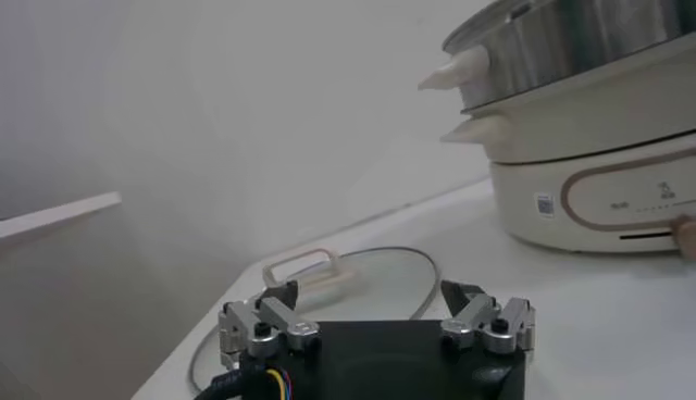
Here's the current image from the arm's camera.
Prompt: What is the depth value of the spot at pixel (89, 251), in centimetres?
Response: about 78.2 centimetres

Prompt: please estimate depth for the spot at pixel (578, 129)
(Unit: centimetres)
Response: about 26.2 centimetres

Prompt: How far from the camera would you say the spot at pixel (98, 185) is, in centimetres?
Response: about 74.9 centimetres

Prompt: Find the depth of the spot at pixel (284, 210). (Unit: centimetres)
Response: about 74.4 centimetres

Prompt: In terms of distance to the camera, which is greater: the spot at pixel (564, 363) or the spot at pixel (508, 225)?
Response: the spot at pixel (508, 225)

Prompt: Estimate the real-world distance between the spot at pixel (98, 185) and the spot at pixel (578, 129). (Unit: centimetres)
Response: about 85.5 centimetres

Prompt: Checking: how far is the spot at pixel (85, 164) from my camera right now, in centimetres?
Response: about 74.1 centimetres

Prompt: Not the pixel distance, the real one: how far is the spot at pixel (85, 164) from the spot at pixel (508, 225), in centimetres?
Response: about 81.7 centimetres

